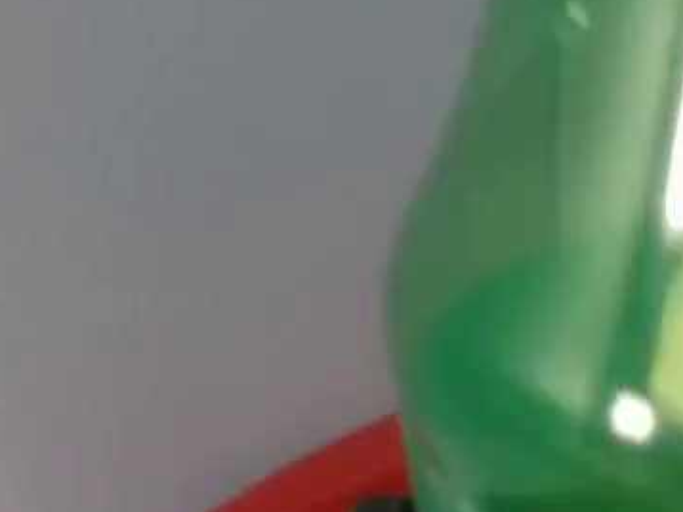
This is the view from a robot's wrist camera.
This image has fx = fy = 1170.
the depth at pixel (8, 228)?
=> Close to 248 mm.
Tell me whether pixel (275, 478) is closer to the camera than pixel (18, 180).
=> No
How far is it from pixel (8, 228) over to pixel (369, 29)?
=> It comes to 89 mm.
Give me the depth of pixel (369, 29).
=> The camera is 261 mm from pixel (369, 29).
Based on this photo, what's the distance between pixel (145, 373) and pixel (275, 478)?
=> I get 46 mm.
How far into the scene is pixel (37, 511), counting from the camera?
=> 278 mm, roughly.
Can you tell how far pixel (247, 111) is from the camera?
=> Roughly 258 mm.
